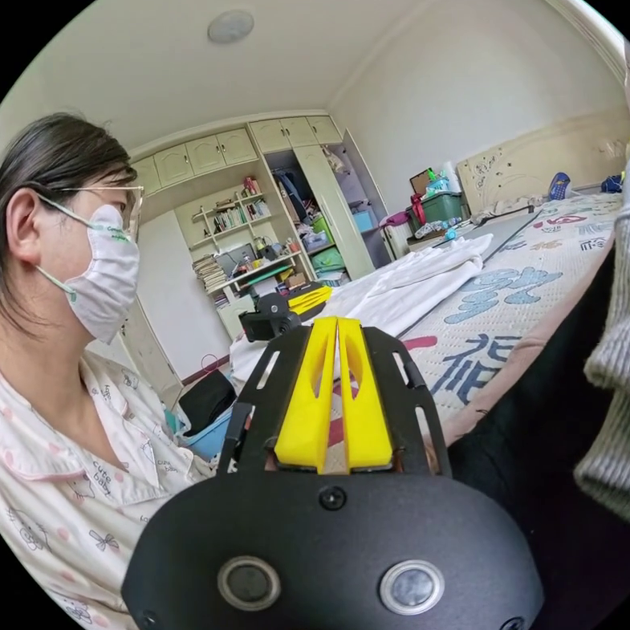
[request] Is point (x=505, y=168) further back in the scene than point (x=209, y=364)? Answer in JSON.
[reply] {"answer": false}
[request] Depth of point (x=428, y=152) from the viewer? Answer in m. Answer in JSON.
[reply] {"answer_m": 2.42}
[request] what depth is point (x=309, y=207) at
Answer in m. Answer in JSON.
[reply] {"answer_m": 3.66}
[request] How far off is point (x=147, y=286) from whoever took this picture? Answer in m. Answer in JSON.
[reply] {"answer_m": 3.27}
